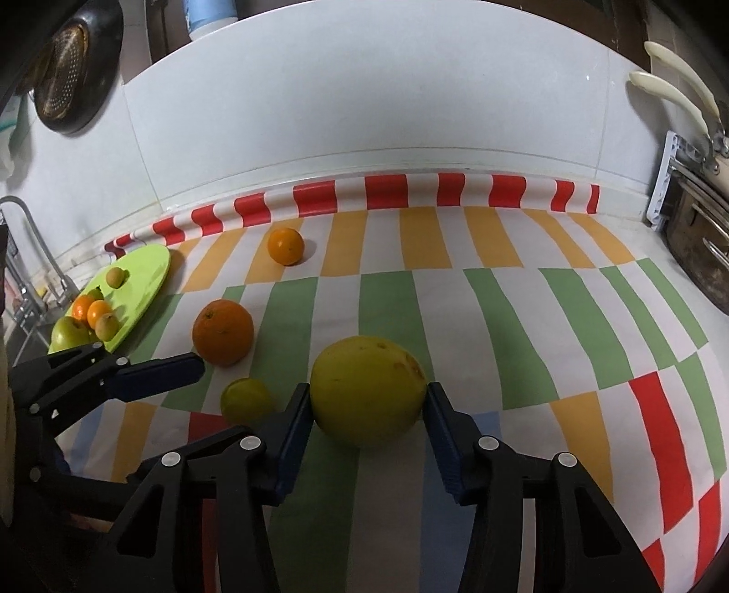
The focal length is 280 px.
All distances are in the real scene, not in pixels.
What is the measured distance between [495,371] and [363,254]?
14.0cm

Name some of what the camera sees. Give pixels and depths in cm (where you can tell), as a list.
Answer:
- large yellow fruit [368, 388]: 9.9 cm
- strainer [64, 86]

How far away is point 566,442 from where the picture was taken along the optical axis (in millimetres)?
108

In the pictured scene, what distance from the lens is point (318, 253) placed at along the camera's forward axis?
237 millimetres

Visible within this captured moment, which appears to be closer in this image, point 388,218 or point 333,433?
point 333,433

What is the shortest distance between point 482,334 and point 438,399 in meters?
0.077

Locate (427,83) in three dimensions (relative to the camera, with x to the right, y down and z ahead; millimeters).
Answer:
(57, -227, 203)

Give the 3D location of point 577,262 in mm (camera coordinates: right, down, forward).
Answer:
(191, -47, 203)

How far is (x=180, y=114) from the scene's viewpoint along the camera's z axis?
20.3cm

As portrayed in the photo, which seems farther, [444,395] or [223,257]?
[223,257]

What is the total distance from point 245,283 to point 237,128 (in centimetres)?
17.9

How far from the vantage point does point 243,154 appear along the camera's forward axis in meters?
0.255

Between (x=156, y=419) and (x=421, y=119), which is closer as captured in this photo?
(x=156, y=419)

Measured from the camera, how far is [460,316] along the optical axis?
174 millimetres

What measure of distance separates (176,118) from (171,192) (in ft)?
0.337

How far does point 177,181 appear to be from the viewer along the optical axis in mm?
266

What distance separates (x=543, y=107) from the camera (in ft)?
0.663

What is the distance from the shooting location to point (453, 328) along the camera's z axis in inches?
6.63
